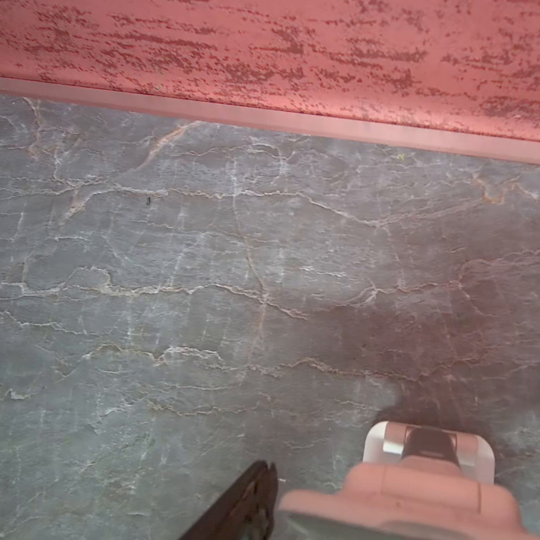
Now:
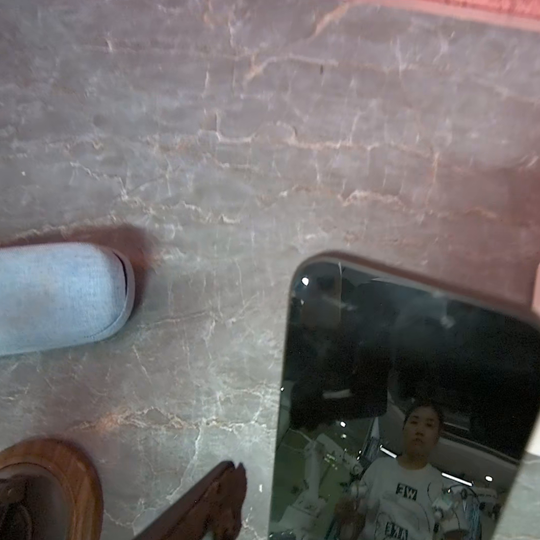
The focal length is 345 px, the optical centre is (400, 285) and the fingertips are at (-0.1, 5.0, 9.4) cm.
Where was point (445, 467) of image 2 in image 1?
out of view
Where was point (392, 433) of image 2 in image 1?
out of view
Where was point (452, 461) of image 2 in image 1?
out of view
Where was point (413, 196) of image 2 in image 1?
[235, 348]
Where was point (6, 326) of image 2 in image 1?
out of view
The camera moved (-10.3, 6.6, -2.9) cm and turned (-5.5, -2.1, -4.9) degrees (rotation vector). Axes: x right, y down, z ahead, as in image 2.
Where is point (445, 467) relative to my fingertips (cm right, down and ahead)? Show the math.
In image 1: out of view, so can't triangulate
Depth ≈ 9.6 cm
Right of the camera ≈ 1.3 cm
Down from the camera ≈ 4.7 cm
From the fingertips = (right, down, depth) - fingertips = (1.3, 4.7, 9.6) - (-0.1, 5.0, 9.4) = (1.4, -0.3, 0.2) cm
If I closed now, would that point be between the fingertips? yes
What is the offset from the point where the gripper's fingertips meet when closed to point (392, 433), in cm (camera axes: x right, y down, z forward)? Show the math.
In image 1: out of view, so can't triangulate
Depth ≈ 9.7 cm
Right of the camera ≈ -0.2 cm
Down from the camera ≈ 3.9 cm
From the fingertips = (right, down, depth) - fingertips = (-0.2, 3.9, 9.7) - (-0.1, 5.0, 9.4) = (-0.1, -1.1, 0.3) cm
If I closed now, would that point be between the fingertips? maybe
